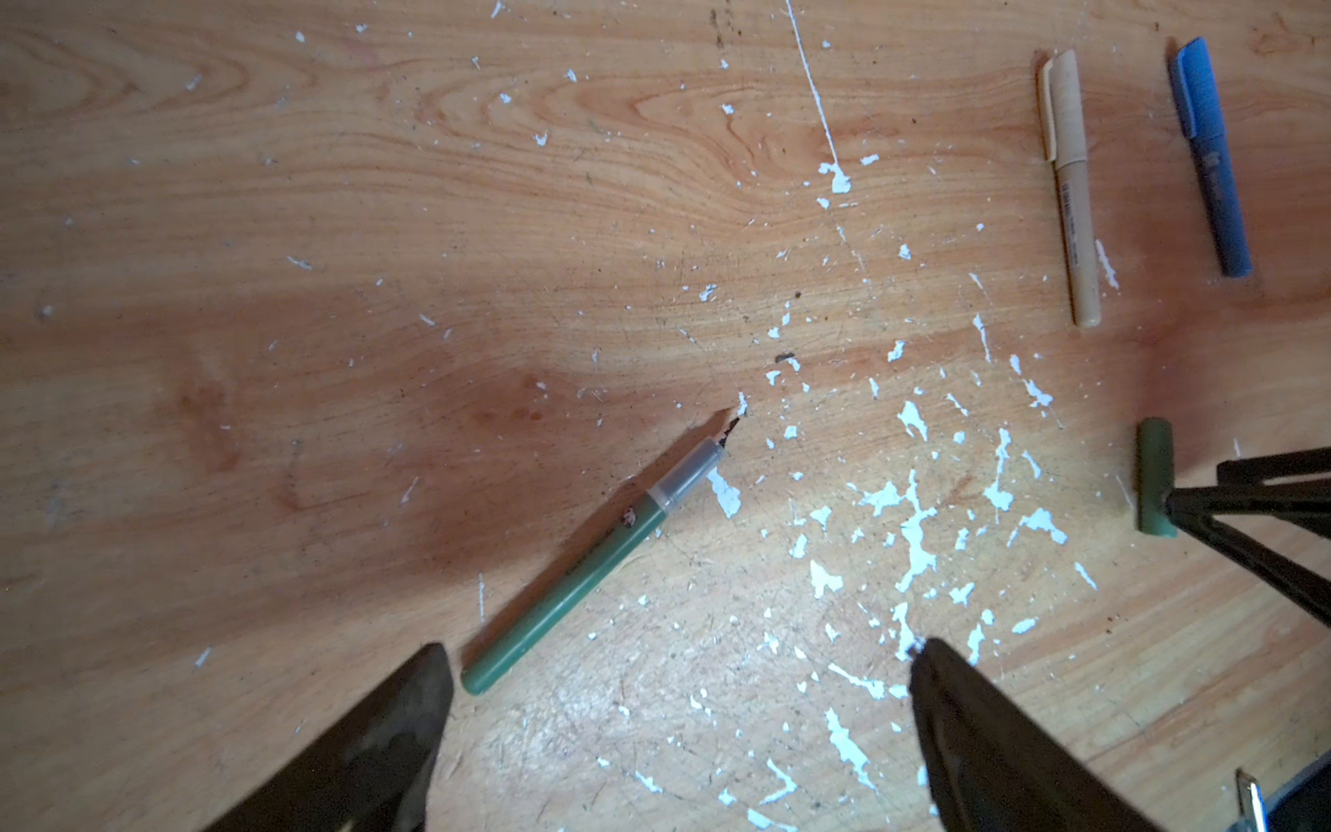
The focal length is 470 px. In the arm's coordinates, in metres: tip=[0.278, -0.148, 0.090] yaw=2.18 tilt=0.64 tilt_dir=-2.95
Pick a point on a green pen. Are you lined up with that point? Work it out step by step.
Green pen: pixel (598, 555)
Where the gripper would land, going straight down: (611, 580)
Error right in the picture ≈ -0.005 m
Error up in the picture ≈ 0.008 m
Picture right, in the arm's axes = (cos(yaw), sin(yaw)) = (cos(2.18), sin(2.18)) = (-0.572, 0.820)
Picture up, in the arm's axes = (-sin(yaw), cos(yaw)) = (-0.820, -0.572)
Move = error right × picture right + error up × picture up = -0.005 × (-0.572, 0.820) + 0.008 × (-0.820, -0.572) = (-0.004, -0.009) m
New position = tip + move = (0.278, -0.148) + (-0.004, -0.009) = (0.274, -0.157) m
Distance to move = √((-0.004)² + (-0.009)²) = 0.010 m
Lined up (within 0.02 m)? 0.010 < 0.02, so yes
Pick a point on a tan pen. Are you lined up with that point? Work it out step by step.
Tan pen: pixel (1069, 188)
Where the gripper would land, going straight down: (611, 580)
Error right in the picture ≈ 0.239 m
Error up in the picture ≈ 0.171 m
Picture right, in the arm's axes = (cos(yaw), sin(yaw)) = (cos(2.18), sin(2.18)) = (-0.572, 0.820)
Picture up, in the arm's axes = (-sin(yaw), cos(yaw)) = (-0.820, -0.572)
Move = error right × picture right + error up × picture up = 0.239 × (-0.572, 0.820) + 0.171 × (-0.820, -0.572) = (-0.277, 0.098) m
New position = tip + move = (0.278, -0.148) + (-0.277, 0.098) = (0.001, -0.050) m
Distance to move = √((-0.277)² + 0.098²) = 0.294 m
Lined up (within 0.02 m)? 0.294 ≥ 0.02, so no
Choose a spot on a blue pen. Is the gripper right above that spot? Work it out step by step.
Blue pen: pixel (1210, 158)
Where the gripper would land, going straight down: (611, 580)
Error right in the picture ≈ 0.362 m
Error up in the picture ≈ 0.208 m
Picture right, in the arm's axes = (cos(yaw), sin(yaw)) = (cos(2.18), sin(2.18)) = (-0.572, 0.820)
Picture up, in the arm's axes = (-sin(yaw), cos(yaw)) = (-0.820, -0.572)
Move = error right × picture right + error up × picture up = 0.362 × (-0.572, 0.820) + 0.208 × (-0.820, -0.572) = (-0.378, 0.178) m
New position = tip + move = (0.278, -0.148) + (-0.378, 0.178) = (-0.100, 0.030) m
Distance to move = √((-0.378)² + 0.178²) = 0.418 m
Lined up (within 0.02 m)? 0.418 ≥ 0.02, so no
